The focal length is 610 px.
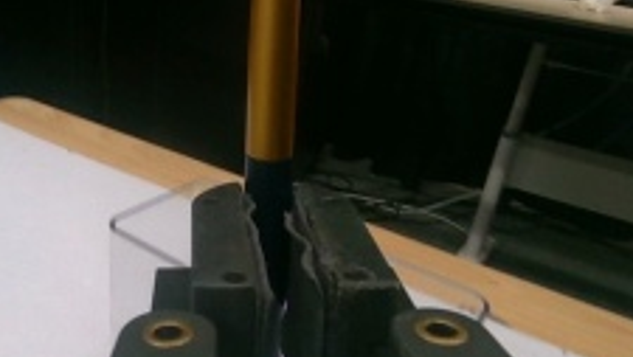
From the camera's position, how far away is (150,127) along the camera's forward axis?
1570 mm

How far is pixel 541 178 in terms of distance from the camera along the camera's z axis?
1697mm

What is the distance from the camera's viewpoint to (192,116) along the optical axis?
1.57 m

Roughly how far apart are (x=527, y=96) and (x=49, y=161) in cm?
131.7

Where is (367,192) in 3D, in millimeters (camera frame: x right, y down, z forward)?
(163, 49, 2138)

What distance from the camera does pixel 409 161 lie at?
2185mm

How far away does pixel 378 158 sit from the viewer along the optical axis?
7.309 ft

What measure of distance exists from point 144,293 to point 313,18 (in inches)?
59.02

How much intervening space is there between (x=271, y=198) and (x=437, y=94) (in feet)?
6.62

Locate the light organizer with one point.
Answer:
(158, 245)

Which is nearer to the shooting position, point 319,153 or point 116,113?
point 116,113

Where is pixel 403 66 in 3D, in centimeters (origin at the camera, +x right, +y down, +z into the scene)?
(27.5, -36.7, 208.7)

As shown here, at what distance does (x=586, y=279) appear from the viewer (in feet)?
6.07

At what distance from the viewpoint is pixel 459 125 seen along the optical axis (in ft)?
6.79

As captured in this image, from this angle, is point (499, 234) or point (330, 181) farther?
point (330, 181)

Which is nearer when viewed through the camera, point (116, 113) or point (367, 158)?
point (116, 113)

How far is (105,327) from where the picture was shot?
12.44 inches

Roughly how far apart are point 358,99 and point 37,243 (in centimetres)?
185.6
